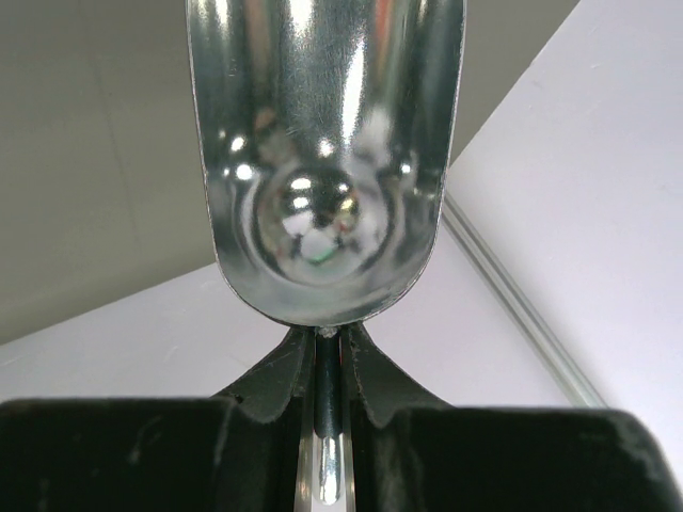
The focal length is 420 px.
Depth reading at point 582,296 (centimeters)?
62.2
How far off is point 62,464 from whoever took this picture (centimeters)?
3.0
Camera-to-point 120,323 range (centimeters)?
50.9
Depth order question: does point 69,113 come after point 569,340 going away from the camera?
No.
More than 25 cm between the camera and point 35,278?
Yes.
